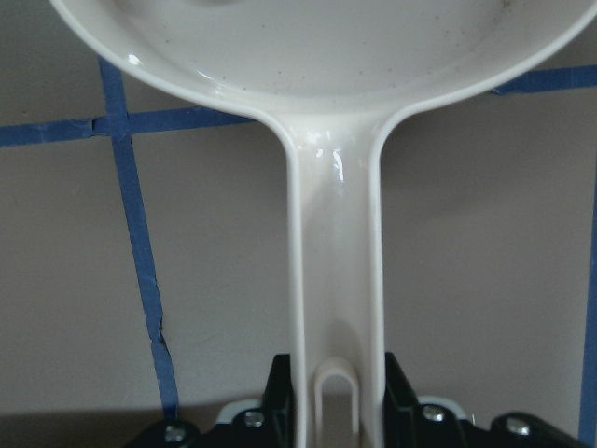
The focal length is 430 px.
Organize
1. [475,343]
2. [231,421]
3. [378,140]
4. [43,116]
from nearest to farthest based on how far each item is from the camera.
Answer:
[231,421]
[378,140]
[43,116]
[475,343]

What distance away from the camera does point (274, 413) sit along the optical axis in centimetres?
11.2

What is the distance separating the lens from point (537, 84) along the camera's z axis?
208mm

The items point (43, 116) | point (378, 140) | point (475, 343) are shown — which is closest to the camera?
point (378, 140)

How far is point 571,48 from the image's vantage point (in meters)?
0.204

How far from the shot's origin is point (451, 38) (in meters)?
0.175

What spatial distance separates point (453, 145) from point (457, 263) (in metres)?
0.062

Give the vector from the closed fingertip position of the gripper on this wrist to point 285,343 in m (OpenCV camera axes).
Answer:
(-0.020, 0.009, 0.080)

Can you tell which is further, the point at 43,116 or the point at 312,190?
the point at 43,116

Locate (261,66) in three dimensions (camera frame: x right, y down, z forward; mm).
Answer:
(-16, -67, 184)

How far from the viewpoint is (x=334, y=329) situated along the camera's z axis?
0.450 feet

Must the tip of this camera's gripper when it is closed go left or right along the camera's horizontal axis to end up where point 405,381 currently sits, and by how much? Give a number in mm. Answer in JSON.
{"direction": "right", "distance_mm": 18}

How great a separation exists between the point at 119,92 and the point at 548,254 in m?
0.232

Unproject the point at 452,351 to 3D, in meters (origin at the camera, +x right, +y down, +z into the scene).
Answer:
(0.084, 0.070, 0.240)

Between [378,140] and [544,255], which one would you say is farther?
[544,255]

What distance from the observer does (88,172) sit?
0.721 ft

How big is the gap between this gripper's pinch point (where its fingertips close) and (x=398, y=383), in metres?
0.041

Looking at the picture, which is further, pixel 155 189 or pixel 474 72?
pixel 155 189

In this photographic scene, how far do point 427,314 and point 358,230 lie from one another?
0.391 feet

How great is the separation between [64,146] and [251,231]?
0.102 metres

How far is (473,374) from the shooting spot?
243 millimetres

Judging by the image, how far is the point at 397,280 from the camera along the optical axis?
231mm

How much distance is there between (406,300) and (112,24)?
0.610 feet

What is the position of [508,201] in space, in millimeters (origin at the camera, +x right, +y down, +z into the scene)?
(106, -12, 221)

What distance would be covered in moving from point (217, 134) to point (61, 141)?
0.079 metres

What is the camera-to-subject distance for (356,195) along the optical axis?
13.9cm

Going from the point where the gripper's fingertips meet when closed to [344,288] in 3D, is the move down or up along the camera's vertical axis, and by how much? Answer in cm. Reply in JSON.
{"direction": "up", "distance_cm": 3.7}
